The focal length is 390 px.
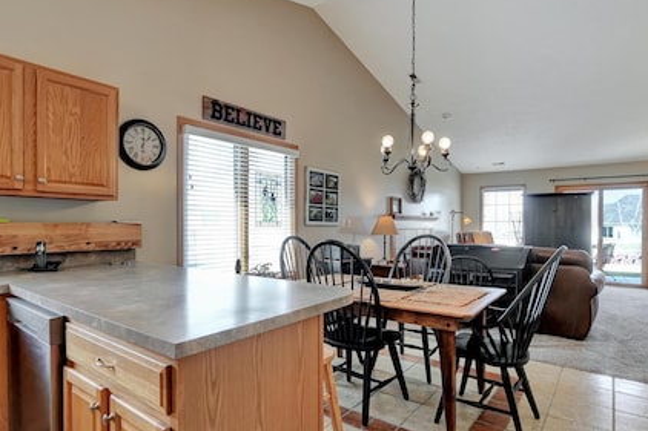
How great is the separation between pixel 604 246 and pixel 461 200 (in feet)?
10.1

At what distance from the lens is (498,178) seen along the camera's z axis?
9014 millimetres

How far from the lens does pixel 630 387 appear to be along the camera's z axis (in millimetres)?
2707

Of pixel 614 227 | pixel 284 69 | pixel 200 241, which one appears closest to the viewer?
pixel 200 241

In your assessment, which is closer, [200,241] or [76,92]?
[76,92]

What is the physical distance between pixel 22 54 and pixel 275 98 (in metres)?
2.22

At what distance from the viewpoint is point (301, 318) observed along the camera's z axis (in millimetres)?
1276

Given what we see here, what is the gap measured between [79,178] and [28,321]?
1.07m

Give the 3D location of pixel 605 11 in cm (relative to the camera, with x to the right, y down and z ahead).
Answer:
(293, -211, 404)

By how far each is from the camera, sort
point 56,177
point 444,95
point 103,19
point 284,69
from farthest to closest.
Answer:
point 444,95 > point 284,69 > point 103,19 > point 56,177

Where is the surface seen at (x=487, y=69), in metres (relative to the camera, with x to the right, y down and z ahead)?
(2.19, -1.94, 5.20)

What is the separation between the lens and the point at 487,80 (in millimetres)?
5402

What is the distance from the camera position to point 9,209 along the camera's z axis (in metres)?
2.39

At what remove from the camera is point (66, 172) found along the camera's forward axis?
236 centimetres

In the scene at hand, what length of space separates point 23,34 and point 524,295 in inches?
132

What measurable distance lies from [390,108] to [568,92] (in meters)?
2.52

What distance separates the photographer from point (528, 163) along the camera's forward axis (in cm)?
821

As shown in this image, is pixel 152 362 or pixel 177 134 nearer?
pixel 152 362

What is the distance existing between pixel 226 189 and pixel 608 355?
12.6ft

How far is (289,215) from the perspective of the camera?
4.34m

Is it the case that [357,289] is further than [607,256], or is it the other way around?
[607,256]

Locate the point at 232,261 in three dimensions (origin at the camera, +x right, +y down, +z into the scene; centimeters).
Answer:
(-89, 46, 375)

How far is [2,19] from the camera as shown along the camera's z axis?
7.87 ft
